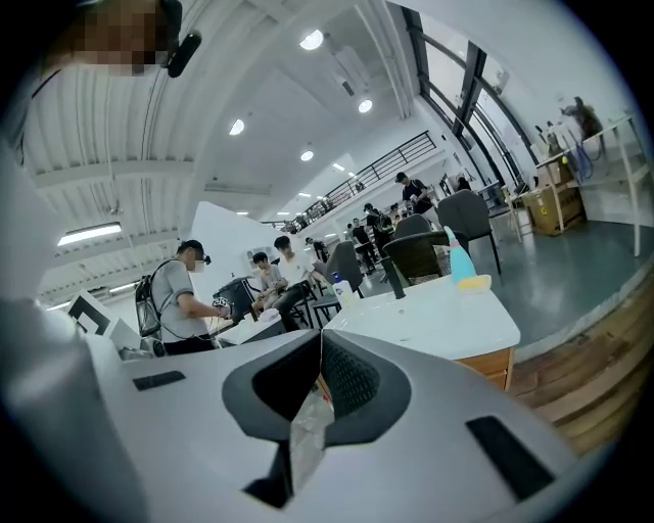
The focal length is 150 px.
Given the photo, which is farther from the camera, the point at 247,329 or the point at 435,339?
the point at 247,329

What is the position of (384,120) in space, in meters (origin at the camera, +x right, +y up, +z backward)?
(2.249, 5.065, -4.394)

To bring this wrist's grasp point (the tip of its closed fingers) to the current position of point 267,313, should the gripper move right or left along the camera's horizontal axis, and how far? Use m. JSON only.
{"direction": "left", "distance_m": 0.454}

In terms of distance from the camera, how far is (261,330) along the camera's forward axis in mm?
1020

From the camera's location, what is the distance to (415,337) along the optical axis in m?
0.330

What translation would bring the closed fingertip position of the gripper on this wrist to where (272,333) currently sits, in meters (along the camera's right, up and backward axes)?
(-0.390, -0.541, -0.967)

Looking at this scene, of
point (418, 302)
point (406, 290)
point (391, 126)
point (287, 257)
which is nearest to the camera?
point (418, 302)

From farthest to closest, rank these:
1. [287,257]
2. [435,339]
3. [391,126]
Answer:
1. [391,126]
2. [287,257]
3. [435,339]

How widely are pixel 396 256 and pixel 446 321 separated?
0.576 m

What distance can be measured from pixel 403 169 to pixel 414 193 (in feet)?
10.868

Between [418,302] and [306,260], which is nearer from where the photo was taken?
[418,302]

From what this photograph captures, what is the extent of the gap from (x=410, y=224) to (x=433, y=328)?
1.513 m

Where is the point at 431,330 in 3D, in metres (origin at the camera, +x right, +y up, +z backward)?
(0.273, -0.189, -0.322)

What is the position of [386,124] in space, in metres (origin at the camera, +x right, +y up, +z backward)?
(2.313, 4.887, -4.424)

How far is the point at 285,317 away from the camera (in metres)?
1.444

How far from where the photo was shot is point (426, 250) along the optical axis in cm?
70.6

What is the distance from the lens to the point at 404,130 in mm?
4294

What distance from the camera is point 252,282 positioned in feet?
8.891

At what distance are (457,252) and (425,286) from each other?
191mm

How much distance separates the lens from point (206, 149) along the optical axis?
1.227 meters

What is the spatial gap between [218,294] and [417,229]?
3.143m

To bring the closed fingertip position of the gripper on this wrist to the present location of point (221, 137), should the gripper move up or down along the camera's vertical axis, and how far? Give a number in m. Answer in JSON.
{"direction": "up", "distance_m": 1.296}

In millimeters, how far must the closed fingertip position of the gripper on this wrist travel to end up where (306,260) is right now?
1780

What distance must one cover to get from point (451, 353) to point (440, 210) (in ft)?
4.244

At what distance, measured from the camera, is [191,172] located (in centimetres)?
144.8

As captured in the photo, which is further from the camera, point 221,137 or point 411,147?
point 411,147

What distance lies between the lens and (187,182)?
5.163ft
